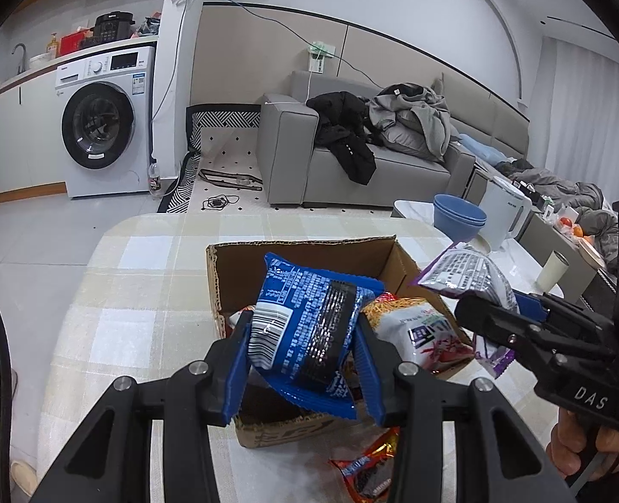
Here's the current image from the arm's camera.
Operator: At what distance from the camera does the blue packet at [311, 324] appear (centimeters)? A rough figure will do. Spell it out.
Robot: twelve centimetres
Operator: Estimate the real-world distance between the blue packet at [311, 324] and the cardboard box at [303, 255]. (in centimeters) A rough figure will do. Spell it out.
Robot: twenty-one centimetres
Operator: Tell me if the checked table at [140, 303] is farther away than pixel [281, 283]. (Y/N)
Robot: Y
